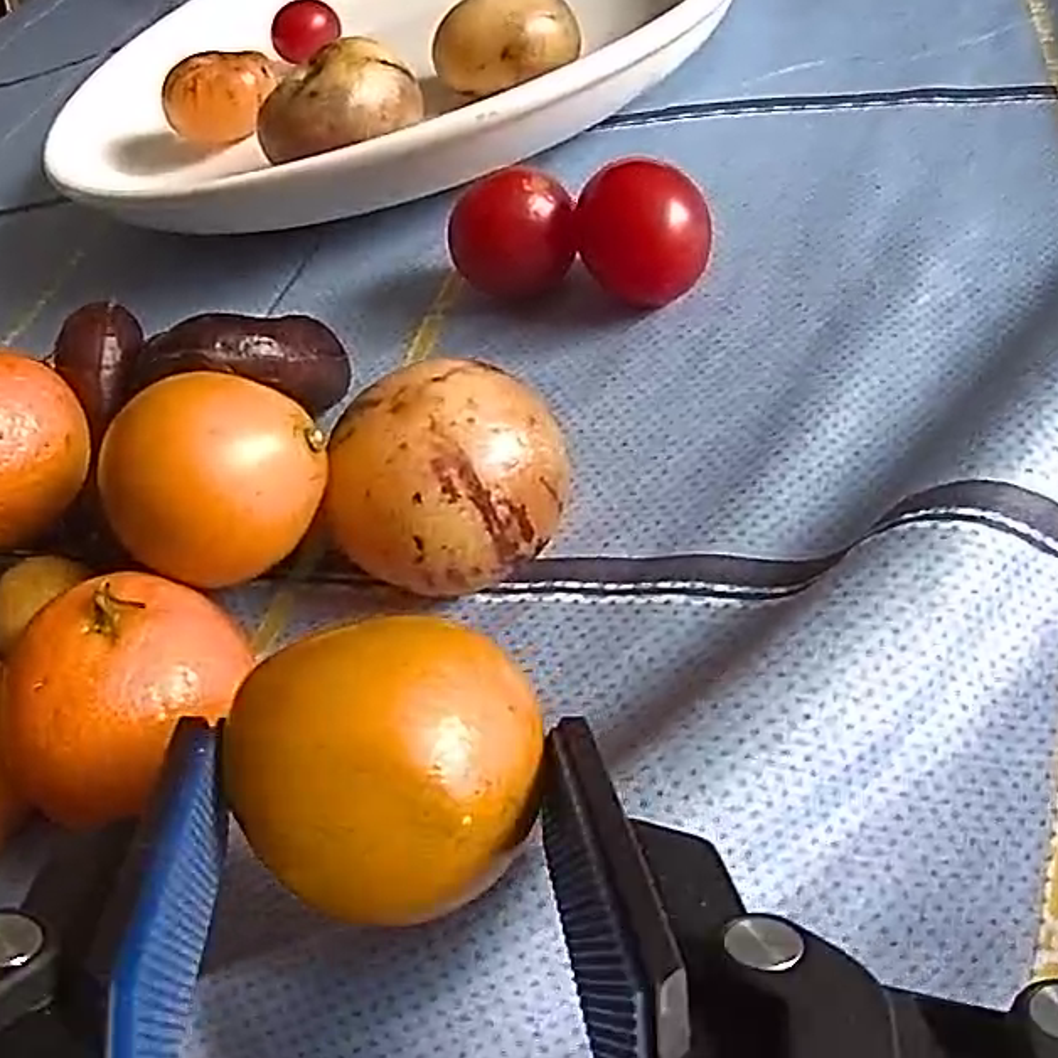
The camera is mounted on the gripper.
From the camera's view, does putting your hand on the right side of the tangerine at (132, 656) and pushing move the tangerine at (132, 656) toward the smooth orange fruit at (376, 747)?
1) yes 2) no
2
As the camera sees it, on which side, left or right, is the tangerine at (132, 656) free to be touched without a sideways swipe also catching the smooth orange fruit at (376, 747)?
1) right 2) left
2
